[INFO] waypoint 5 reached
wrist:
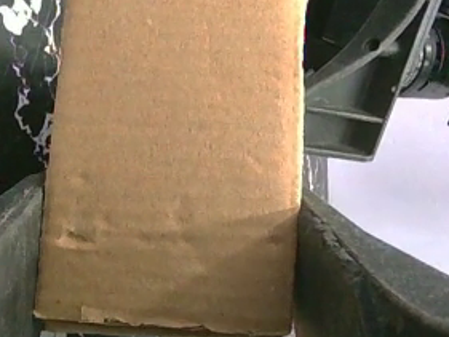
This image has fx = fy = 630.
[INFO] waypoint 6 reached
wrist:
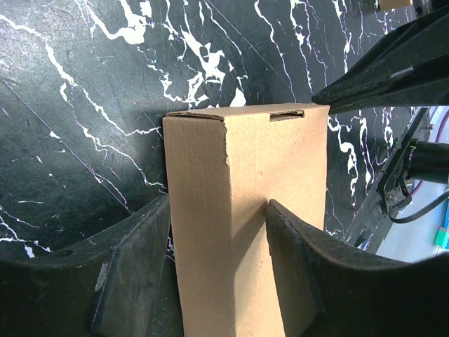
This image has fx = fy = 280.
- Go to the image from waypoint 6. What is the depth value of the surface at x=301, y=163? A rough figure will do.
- around 16cm
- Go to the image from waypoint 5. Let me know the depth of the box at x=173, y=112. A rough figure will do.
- around 13cm
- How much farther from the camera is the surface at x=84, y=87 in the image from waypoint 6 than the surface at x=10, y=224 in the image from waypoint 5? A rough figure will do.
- 2cm
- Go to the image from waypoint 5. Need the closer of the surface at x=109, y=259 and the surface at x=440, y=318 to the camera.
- the surface at x=440, y=318
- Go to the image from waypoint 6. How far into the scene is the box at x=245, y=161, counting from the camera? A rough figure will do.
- around 13cm
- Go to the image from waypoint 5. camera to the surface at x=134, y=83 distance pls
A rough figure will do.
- around 13cm
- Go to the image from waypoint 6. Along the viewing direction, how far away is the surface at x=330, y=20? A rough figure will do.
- around 25cm
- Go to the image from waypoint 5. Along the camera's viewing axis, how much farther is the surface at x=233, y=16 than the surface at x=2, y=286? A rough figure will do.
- around 3cm
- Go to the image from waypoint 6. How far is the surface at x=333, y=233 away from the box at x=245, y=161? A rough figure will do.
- around 25cm
